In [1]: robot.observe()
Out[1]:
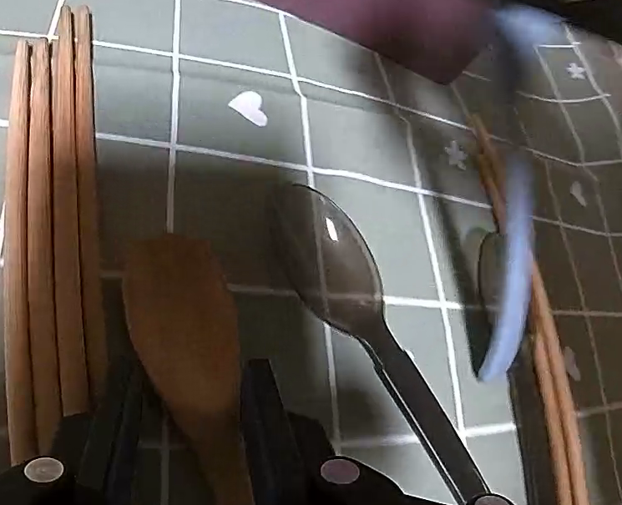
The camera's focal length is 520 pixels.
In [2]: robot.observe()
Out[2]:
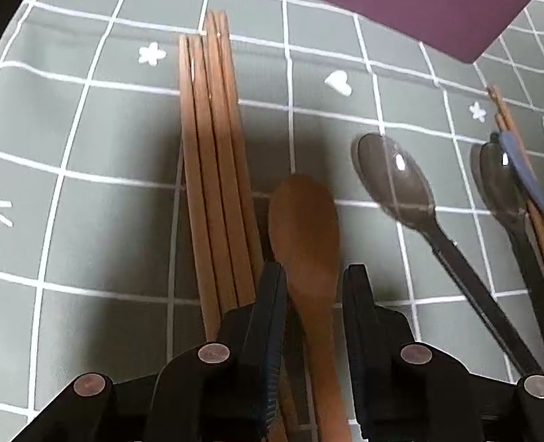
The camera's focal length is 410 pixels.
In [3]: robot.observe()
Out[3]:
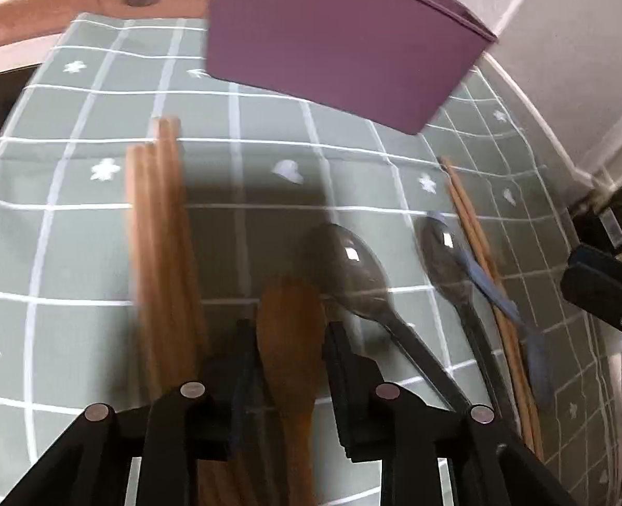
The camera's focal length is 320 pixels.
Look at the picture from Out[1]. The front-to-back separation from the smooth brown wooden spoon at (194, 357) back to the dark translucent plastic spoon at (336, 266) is 41 mm.
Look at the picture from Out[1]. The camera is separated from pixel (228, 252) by 153 mm.
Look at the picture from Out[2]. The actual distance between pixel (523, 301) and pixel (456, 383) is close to 145 mm.
